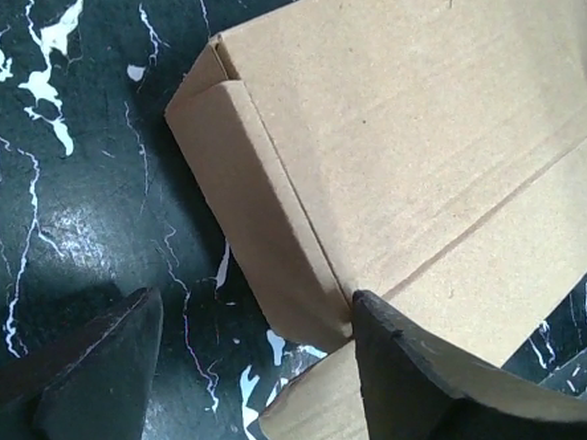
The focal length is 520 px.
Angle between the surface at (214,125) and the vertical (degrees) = 0
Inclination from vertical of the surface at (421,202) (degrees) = 86
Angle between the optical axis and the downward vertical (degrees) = 34
